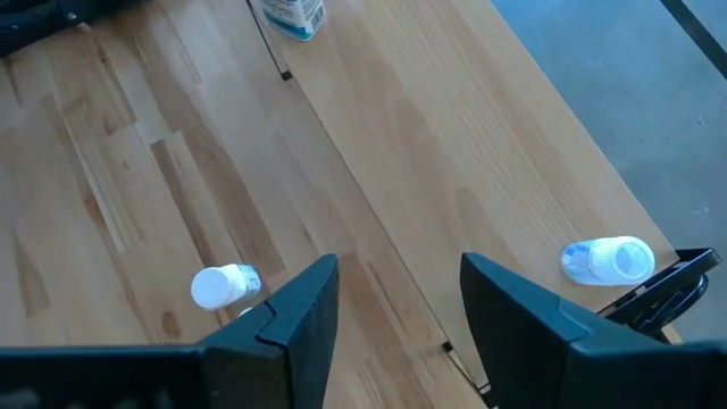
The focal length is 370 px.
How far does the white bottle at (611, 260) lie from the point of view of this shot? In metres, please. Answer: roughly 0.241 metres
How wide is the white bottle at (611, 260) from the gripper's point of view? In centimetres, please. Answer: roughly 3.4 centimetres
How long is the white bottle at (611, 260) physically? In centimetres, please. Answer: roughly 6.5 centimetres
